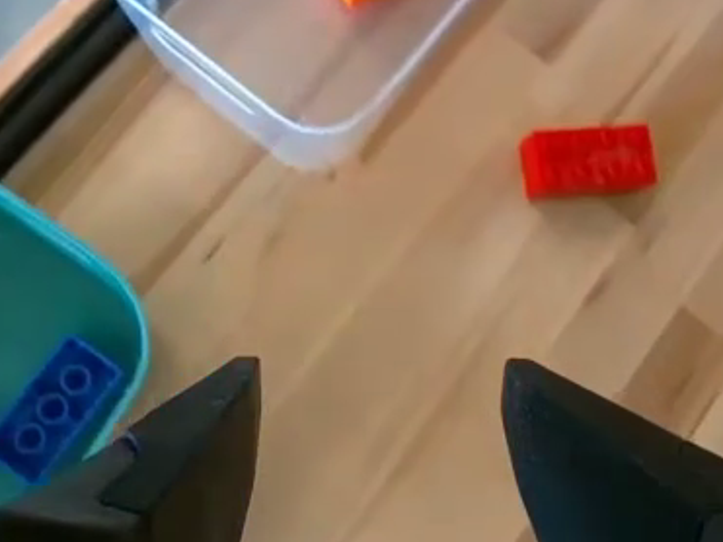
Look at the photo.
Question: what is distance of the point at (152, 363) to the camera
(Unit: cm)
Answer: The camera is 31.1 cm from the point at (152, 363).

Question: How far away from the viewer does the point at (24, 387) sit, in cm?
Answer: 29.8 cm from the camera.

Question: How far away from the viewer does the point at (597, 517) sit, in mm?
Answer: It's roughly 79 mm from the lens.

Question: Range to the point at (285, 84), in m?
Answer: The point at (285, 84) sits about 0.340 m away.

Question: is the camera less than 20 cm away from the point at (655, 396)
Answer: No.

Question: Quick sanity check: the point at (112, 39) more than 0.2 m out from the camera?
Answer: Yes.

